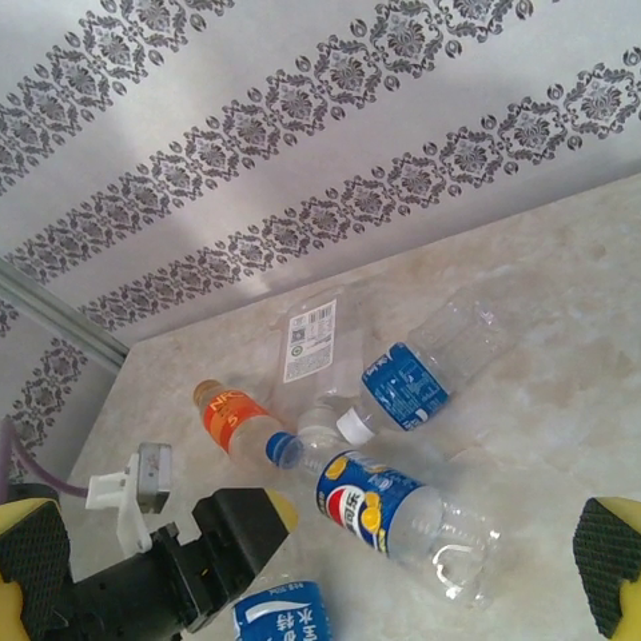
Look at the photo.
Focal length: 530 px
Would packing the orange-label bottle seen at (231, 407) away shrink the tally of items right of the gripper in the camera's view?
no
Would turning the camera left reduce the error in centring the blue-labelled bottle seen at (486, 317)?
no
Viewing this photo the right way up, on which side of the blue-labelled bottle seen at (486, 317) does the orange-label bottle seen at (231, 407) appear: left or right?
left
